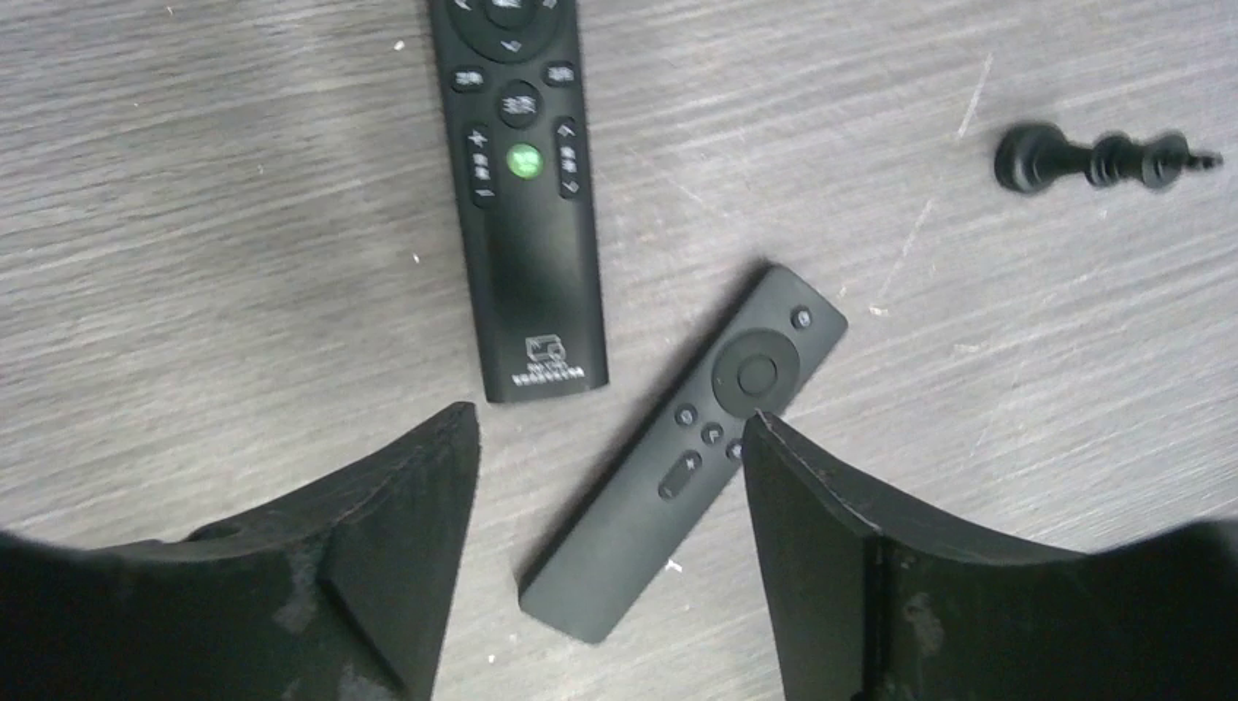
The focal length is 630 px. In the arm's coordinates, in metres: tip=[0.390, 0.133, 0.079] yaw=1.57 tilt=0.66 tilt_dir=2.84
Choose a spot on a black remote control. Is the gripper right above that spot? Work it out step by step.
Black remote control: pixel (504, 40)
Going straight down, the gripper lands at: (576, 365)
Error right in the picture ≈ -0.019 m
Error up in the picture ≈ 0.091 m
Picture right, in the arm's axes = (cos(yaw), sin(yaw)) = (cos(1.57), sin(1.57)) = (0.001, 1.000)
Picture up, in the arm's axes = (-sin(yaw), cos(yaw)) = (-1.000, 0.001)
Move = error right × picture right + error up × picture up = -0.019 × (0.001, 1.000) + 0.091 × (-1.000, 0.001) = (-0.091, -0.019) m
Goal = tip + move = (0.390, 0.133) + (-0.091, -0.019) = (0.299, 0.114) m
Length of the move = √((-0.091)² + (-0.019)²) = 0.093 m
Lined up (within 0.02 m)? 0.093 ≥ 0.02, so no
